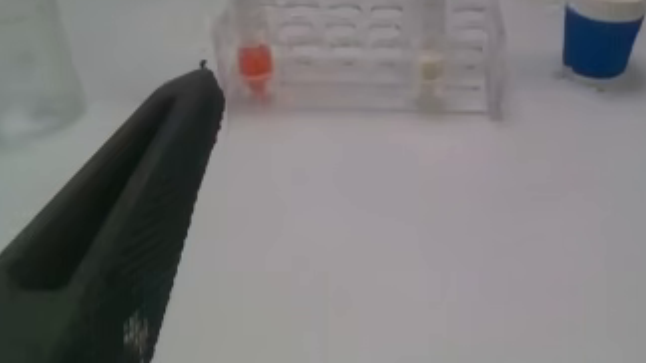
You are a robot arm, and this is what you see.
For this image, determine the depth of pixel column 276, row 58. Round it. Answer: 54 cm.
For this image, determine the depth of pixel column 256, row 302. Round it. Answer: 41 cm.
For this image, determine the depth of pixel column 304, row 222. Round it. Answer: 46 cm.
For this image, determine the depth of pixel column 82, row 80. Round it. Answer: 62 cm.
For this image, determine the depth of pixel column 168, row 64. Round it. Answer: 63 cm.
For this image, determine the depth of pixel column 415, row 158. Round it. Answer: 50 cm.
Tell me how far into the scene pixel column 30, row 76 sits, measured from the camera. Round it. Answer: 53 cm.
